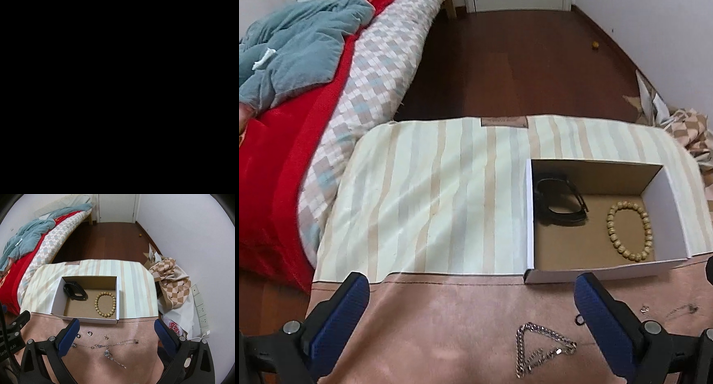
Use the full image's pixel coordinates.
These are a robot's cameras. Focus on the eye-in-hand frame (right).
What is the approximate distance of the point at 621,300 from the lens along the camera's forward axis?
23.8 cm

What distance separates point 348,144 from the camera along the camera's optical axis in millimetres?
397

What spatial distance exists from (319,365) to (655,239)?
346mm

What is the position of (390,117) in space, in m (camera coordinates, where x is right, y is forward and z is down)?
(-0.184, 0.503, -0.162)

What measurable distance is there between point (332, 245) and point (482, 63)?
129.4 centimetres

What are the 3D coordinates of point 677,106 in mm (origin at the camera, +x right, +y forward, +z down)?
(932, 835, -410)

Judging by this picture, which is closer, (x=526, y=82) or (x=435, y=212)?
(x=435, y=212)

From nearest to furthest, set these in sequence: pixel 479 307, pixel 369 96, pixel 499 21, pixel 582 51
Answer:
pixel 479 307, pixel 369 96, pixel 582 51, pixel 499 21

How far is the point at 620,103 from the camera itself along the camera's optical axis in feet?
3.439

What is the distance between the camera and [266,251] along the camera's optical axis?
1.136ft

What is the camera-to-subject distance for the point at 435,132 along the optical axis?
0.398m

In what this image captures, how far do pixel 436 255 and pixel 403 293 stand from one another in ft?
0.194

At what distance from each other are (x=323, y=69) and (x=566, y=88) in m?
1.067

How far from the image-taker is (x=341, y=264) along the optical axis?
28.9 centimetres

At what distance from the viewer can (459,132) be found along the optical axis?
0.388 meters

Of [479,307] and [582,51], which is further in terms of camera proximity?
[582,51]

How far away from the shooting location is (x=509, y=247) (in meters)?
0.289
